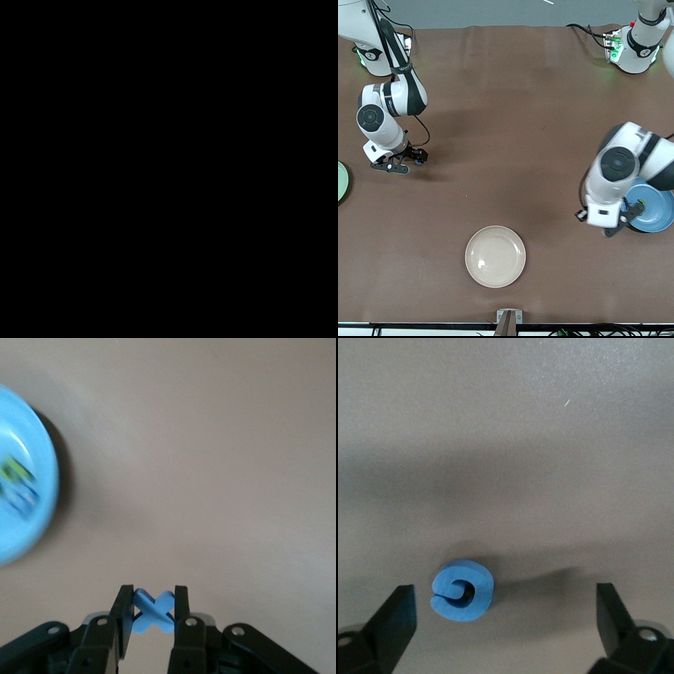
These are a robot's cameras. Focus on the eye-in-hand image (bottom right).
Would you say the small curled blue letter near (463, 590) is left or right of the gripper? Left
